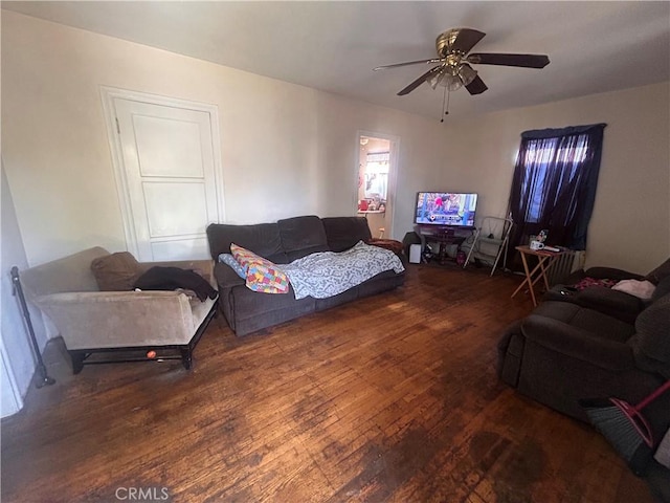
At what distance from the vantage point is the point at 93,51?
7.09 ft

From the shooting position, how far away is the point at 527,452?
1.38 m

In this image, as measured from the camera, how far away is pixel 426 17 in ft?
6.10

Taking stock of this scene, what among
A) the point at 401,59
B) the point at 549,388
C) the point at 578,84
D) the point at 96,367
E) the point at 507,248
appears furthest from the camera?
the point at 507,248

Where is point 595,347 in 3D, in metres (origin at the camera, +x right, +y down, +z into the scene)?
(1.41, 0.52, 1.46)

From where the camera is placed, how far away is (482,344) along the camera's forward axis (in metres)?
2.33

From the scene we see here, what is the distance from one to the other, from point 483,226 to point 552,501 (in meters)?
4.19

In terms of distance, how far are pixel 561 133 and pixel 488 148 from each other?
99cm

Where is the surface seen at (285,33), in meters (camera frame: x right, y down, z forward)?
(-0.39, -1.72, 2.11)

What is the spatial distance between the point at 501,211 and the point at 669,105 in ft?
6.51

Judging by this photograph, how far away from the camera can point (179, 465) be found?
1297 millimetres

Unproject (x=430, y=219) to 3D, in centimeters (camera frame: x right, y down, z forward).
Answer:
(171, -57, 478)

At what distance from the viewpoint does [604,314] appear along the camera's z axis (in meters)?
2.01

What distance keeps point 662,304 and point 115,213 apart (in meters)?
3.82

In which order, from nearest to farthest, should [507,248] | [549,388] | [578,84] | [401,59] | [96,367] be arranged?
1. [549,388]
2. [96,367]
3. [401,59]
4. [578,84]
5. [507,248]

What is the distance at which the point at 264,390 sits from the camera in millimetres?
1783

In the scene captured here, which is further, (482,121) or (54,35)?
(482,121)

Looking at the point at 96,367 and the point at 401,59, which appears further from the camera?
the point at 401,59

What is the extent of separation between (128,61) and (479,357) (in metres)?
3.85

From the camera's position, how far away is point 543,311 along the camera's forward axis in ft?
6.56

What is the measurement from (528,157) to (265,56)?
12.6 ft

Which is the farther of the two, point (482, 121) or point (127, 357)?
point (482, 121)

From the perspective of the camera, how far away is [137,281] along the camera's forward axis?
2.10 meters
